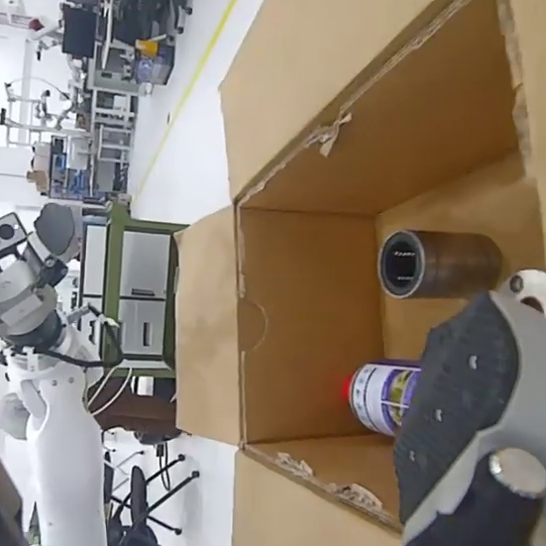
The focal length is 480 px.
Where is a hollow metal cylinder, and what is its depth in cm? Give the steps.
Position in the image: (419, 264)
Edge pixels: (379, 264), (500, 264)
Size in pixels = 500 − 379 = 121 px
Real size ≈ 8.7 cm
Distance from the camera = focal length × real size ÷ size in pixels = 480 × 8.7 ÷ 121 = 34.5 cm
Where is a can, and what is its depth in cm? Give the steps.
Position in the image: (380, 390)
Edge pixels: (370, 429), (388, 361)
Size in pixels = √((388 − 370)² + (429 − 361)²) = 70 px
Real size ≈ 5.9 cm
Distance from the camera = focal length × real size ÷ size in pixels = 480 × 5.9 ÷ 70 = 40.5 cm
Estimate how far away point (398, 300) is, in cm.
45.8
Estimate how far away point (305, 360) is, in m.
0.458
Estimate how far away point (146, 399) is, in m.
3.005
